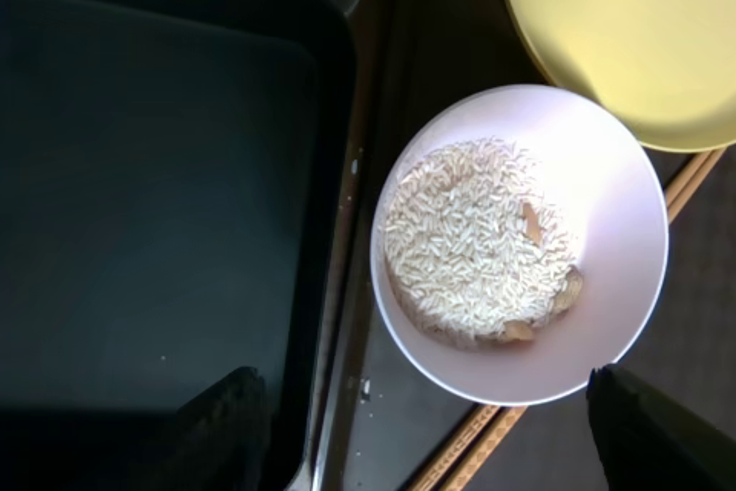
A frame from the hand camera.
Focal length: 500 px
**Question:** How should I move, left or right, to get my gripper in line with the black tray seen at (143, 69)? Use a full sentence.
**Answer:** To grasp the black tray seen at (143, 69), the jaws have to slide left.

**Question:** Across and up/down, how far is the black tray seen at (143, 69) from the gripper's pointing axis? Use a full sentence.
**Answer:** The in-plane displacement from the gripper axis to the black tray seen at (143, 69) amounts to 10.9 cm left and 3.9 cm up.

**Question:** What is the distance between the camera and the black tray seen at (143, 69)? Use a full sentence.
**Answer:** The black tray seen at (143, 69) is at a depth of 19.2 cm.

